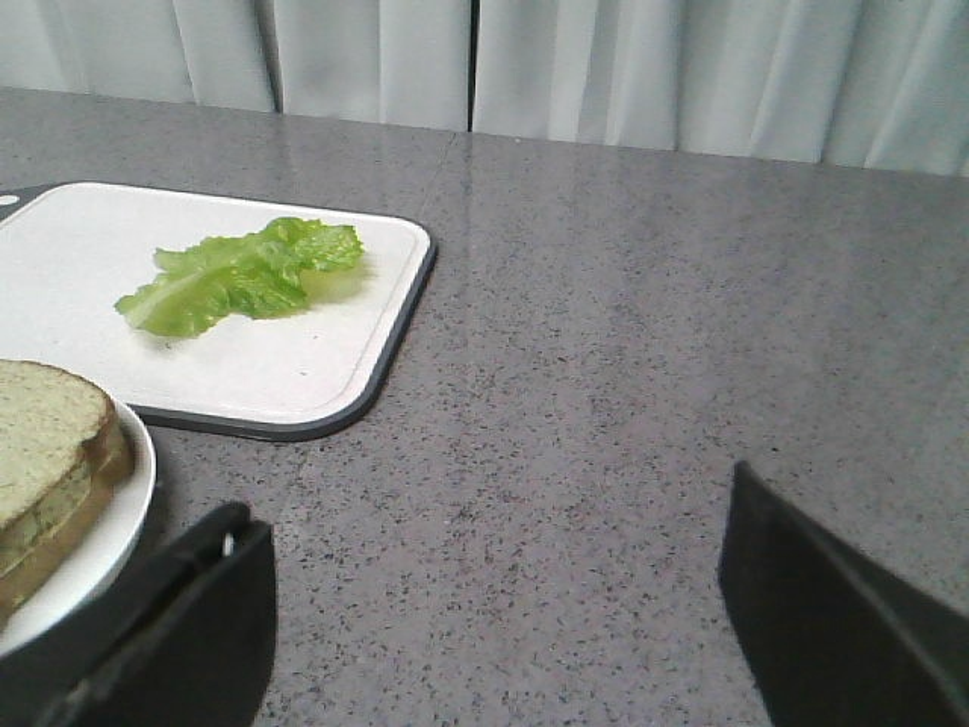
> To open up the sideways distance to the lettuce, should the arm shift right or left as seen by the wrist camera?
Right.
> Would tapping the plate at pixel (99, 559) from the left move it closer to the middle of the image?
Yes.
